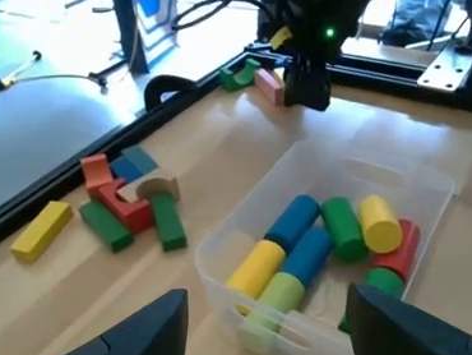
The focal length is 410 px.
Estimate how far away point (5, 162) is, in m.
2.223
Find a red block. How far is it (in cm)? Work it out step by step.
Pixel: (134, 213)
Edge pixels: (107, 184), (150, 227)
Apparent span = √((150 - 107)² + (227 - 184)²) = 61 px
Actual span ≈ 6.8 cm
Distance = focal length · actual span / apparent span = 410 · 6.8 / 61 = 45.7 cm
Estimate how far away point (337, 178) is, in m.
0.474
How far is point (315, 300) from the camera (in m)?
0.351
